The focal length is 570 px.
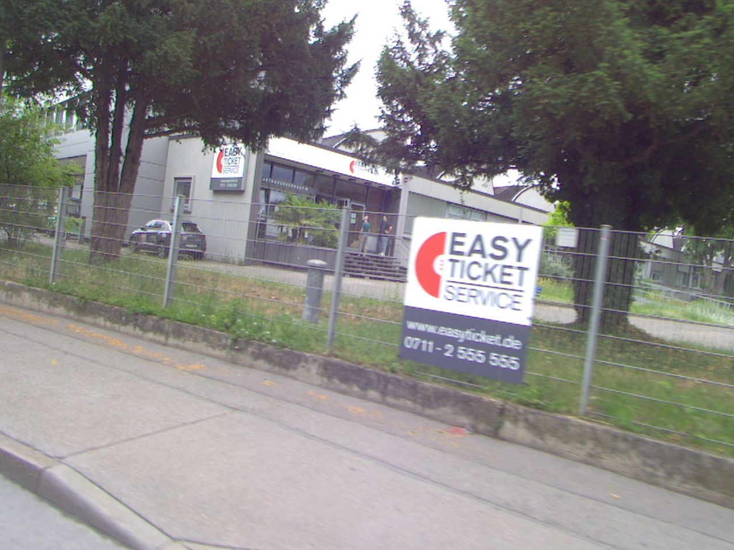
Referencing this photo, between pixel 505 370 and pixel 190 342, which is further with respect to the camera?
pixel 190 342

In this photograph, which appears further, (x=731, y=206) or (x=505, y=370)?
(x=731, y=206)

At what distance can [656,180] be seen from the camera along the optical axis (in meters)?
7.95

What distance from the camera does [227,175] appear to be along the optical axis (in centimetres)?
2410

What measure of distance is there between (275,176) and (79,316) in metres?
21.4

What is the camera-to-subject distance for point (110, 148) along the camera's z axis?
11093 mm

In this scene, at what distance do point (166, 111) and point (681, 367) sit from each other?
37.3 feet

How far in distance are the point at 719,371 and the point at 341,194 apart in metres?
26.1

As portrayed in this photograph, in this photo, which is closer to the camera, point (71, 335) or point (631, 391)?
point (631, 391)

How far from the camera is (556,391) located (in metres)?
5.12

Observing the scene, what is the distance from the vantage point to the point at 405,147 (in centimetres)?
1050

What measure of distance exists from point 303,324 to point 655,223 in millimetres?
5445

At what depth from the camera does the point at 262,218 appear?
24.8m

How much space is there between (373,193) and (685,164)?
22.3 meters

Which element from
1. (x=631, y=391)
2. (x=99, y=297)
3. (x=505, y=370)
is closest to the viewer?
(x=505, y=370)

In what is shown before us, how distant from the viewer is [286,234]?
22.7 meters

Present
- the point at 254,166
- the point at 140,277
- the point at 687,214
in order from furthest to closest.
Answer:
the point at 254,166
the point at 140,277
the point at 687,214

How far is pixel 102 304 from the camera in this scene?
740cm

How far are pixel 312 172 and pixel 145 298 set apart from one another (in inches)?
766

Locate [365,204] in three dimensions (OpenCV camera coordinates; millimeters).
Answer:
(-92, -3421, 28795)

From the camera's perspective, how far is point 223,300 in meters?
8.57

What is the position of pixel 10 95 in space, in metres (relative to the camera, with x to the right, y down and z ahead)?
(-7.60, -3.68, 12.18)

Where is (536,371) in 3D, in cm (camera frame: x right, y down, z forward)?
(172, 94, 579)
